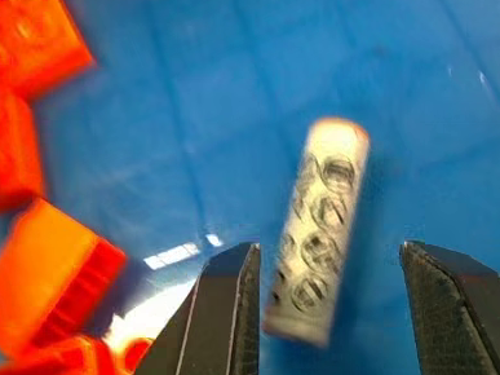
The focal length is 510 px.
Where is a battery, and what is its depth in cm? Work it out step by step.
Position in the image: (315, 237)
Endpoints: (294, 339), (340, 118)
Size in the image = √((340 - 294)² + (339 - 118)²) = 226 px
Real size ≈ 5.4 cm
Depth = focal length · real size / size in the image = 510 · 5.4 / 226 = 12.2 cm
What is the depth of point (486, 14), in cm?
13.9
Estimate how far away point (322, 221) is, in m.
0.115
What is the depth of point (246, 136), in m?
0.142
